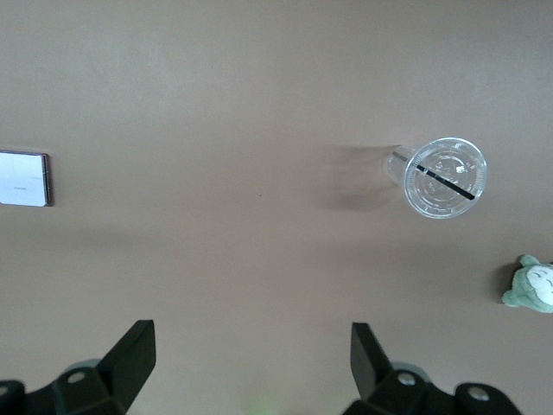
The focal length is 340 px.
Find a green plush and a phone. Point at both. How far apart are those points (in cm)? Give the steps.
Green plush: at (532, 285), depth ≈ 52.1 cm
Phone: at (23, 179), depth ≈ 53.1 cm
Offset in the image plane ≈ 82.5 cm
Depth offset = 53.1 − 52.1 = 1.0 cm
Straight-line distance = √(offset in the image plane² + depth offset²) = √(82.5² + 1.0²) = 82.5 cm
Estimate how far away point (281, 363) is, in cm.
63.3
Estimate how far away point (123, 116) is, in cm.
51.9
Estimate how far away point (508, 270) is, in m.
0.576
